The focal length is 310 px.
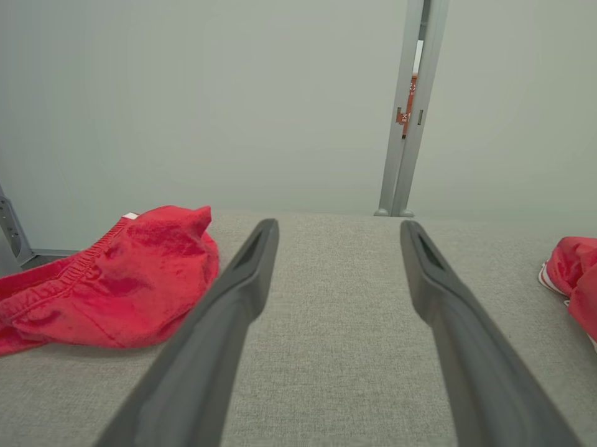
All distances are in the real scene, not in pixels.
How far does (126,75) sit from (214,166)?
0.26 meters

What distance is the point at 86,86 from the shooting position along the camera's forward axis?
0.68 m

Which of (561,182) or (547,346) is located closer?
(547,346)

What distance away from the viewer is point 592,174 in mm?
698

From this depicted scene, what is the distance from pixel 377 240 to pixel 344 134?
0.38 m

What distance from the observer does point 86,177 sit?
2.569 feet

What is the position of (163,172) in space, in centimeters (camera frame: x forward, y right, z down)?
(76.7, -32.4, -12.4)

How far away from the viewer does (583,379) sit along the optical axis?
0.22m

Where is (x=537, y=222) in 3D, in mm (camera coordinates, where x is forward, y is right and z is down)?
(768, 662, -2)

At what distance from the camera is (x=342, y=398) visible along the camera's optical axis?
0.22m

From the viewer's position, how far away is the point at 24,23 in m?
0.63

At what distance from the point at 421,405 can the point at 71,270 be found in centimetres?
30.5

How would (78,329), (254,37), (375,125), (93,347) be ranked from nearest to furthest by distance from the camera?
(78,329)
(93,347)
(254,37)
(375,125)

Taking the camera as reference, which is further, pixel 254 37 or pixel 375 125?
pixel 375 125

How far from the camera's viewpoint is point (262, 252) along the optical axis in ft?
0.29

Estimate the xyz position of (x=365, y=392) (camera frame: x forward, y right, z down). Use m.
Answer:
(0.222, 0.050, 0.125)

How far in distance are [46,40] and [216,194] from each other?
0.47m

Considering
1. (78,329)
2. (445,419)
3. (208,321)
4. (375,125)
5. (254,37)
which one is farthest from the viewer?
(375,125)

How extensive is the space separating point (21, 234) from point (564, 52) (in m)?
1.41

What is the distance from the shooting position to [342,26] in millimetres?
595

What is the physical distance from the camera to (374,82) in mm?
640

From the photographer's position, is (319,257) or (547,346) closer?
(547,346)

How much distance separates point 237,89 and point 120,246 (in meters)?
0.51
